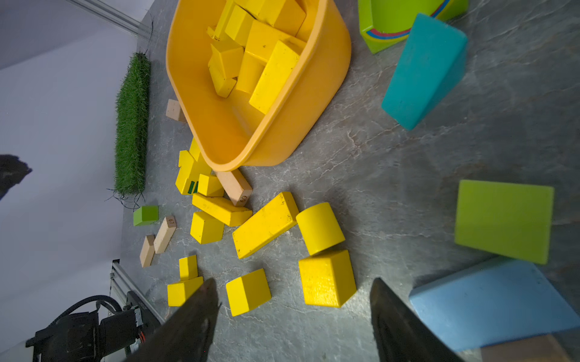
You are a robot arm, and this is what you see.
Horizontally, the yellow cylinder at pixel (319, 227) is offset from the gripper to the right.
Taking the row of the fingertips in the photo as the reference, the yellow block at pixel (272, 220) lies above it.
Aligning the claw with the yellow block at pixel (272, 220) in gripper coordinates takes 1.9 centimetres to the left and 3.7 centimetres down.
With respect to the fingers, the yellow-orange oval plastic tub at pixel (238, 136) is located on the left.
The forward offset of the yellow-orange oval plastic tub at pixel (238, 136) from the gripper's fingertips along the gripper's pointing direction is 16.6 centimetres.
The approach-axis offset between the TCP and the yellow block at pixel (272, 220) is 9.6 centimetres.
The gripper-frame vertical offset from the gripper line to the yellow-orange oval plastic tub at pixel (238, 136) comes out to 2.1 centimetres up.
